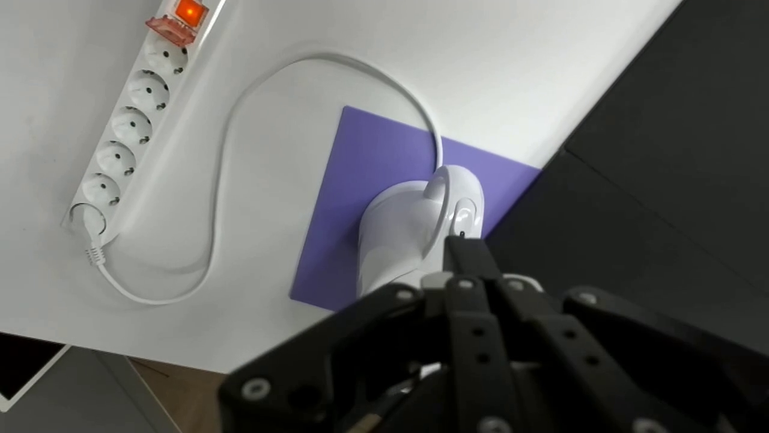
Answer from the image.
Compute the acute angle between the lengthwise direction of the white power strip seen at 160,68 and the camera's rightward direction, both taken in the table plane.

57°

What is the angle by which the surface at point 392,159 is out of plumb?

90°

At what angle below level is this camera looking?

67°

